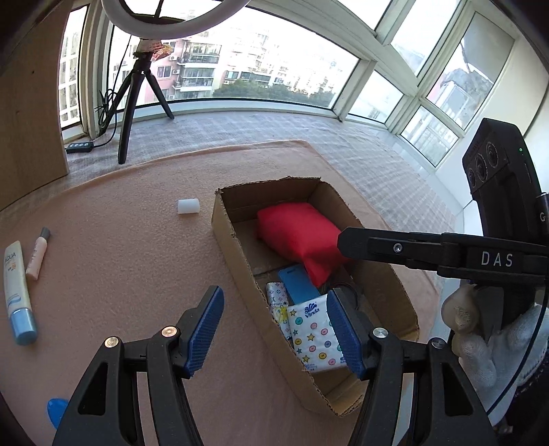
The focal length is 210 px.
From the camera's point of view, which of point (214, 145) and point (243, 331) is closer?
point (243, 331)

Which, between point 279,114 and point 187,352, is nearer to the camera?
point 187,352

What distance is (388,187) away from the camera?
559 mm

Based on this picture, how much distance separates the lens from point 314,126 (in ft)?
2.13

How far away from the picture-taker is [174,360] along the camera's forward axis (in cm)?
6.2

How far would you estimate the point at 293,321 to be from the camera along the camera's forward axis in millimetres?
201

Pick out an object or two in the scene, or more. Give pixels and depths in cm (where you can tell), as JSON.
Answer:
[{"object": "white cap", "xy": [188, 206], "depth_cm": 26.4}, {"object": "smaller pink tube", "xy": [38, 254]}, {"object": "pink counter", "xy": [120, 240], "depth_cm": 20.9}, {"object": "sunscreen tube", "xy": [17, 292]}, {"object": "Vinda tissue pack", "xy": [314, 331], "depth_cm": 18.4}]

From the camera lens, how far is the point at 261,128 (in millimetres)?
500

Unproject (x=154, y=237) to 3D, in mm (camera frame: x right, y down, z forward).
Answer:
(-150, 4, 230)

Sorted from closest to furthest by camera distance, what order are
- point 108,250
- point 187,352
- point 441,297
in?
1. point 187,352
2. point 108,250
3. point 441,297

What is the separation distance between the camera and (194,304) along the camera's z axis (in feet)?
0.67

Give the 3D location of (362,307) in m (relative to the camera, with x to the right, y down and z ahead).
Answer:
(0.121, 0.103, 0.264)

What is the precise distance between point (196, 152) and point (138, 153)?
0.11m

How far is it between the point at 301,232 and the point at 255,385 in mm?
174

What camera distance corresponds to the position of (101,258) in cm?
18.6

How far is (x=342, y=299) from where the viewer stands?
0.330 ft

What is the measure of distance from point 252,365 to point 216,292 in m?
0.13

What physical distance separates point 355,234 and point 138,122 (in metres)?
0.50
